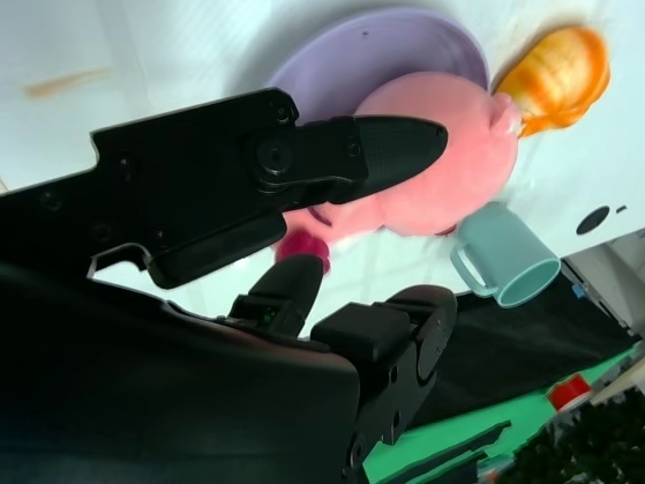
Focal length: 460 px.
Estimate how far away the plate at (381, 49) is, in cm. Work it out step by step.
True size ≈ 13.9 cm
Opposite edges: (268, 79), (476, 40)
Apparent size = √((476 - 268)² + (79 - 40)²) = 212 px
Distance = focal length · true size / apparent size = 460 · 13.9 / 212 = 30.2 cm
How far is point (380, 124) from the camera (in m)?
0.104
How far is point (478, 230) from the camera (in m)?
0.492
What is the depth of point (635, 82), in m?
0.456
